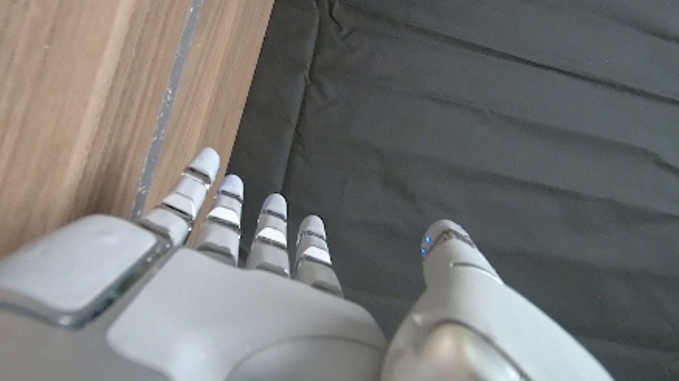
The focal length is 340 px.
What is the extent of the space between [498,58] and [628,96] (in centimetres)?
20.9

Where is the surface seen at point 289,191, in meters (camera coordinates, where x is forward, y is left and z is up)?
(0.513, 0.078, -0.001)

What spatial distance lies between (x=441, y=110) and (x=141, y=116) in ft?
1.454

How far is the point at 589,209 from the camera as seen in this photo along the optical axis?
576 millimetres

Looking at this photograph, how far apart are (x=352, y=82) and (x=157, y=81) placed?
35.1cm

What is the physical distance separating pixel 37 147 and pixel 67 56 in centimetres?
3.7

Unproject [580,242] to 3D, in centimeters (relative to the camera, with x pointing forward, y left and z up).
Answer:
(57.4, -36.3, -7.4)

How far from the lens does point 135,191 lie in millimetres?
225

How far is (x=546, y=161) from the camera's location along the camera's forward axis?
0.567m

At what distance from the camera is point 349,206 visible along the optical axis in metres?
0.525

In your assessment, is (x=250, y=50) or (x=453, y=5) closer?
(x=250, y=50)

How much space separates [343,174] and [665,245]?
509mm

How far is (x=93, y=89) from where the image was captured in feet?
0.509

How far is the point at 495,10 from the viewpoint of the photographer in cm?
56.0

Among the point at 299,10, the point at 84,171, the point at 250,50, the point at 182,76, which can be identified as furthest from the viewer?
the point at 299,10

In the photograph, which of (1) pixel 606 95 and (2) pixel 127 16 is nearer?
(2) pixel 127 16

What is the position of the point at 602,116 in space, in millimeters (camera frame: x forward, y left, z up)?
(580, -397, 104)

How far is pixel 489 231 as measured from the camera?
21.79 inches

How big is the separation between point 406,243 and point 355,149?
153mm

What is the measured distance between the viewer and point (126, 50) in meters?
0.173

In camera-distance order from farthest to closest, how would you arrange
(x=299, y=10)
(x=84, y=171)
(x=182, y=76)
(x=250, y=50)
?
(x=299, y=10) → (x=250, y=50) → (x=182, y=76) → (x=84, y=171)

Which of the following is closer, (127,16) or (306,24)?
(127,16)

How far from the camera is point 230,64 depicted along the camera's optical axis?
0.375 meters
